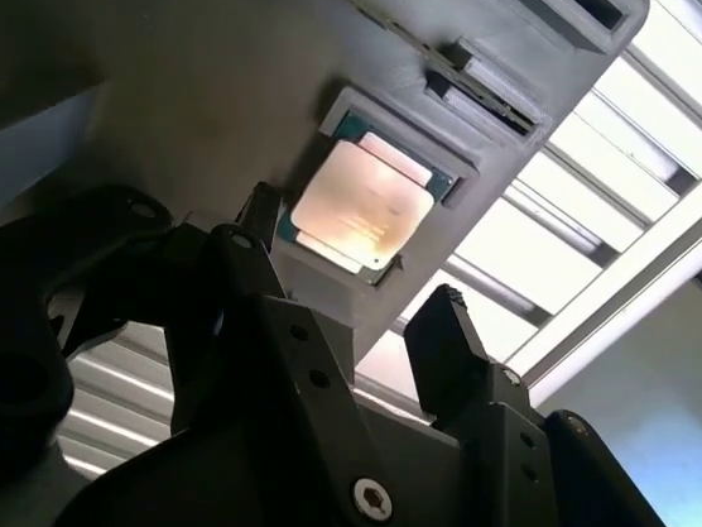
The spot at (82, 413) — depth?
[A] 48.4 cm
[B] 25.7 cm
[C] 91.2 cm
[B]
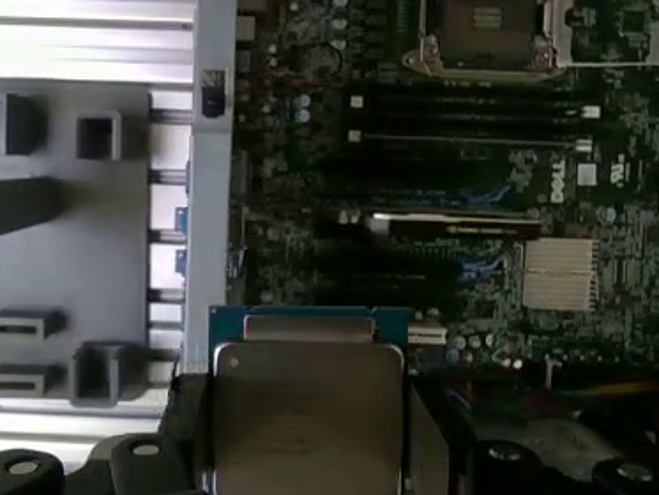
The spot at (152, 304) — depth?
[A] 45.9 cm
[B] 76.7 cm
[A]
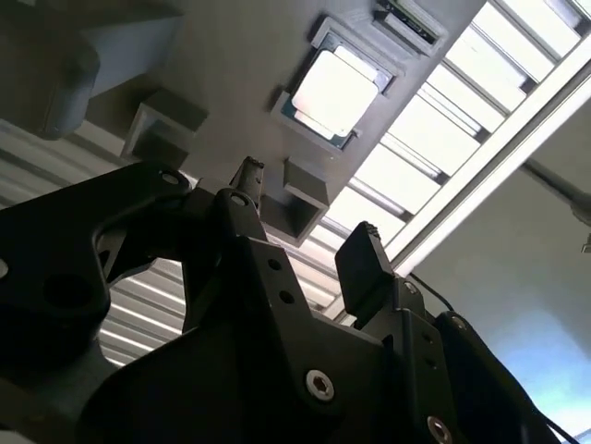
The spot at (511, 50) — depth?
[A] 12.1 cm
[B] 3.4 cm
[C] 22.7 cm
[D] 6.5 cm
[C]
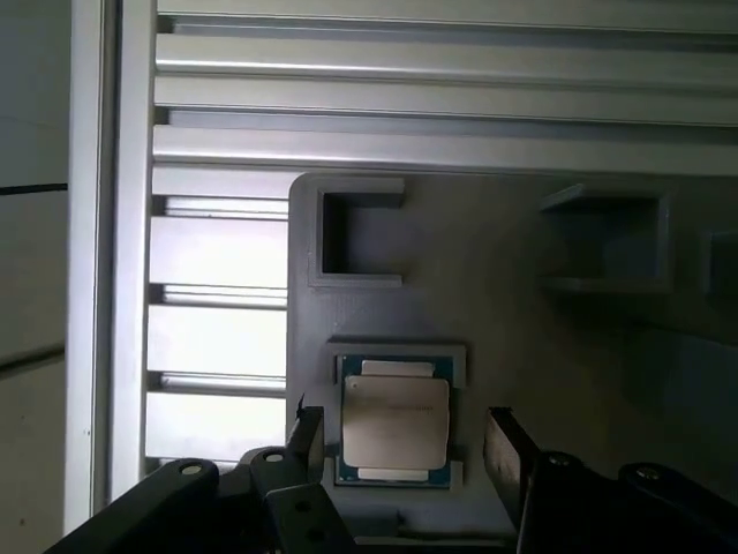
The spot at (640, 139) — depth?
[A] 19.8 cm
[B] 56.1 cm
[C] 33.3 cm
[A]
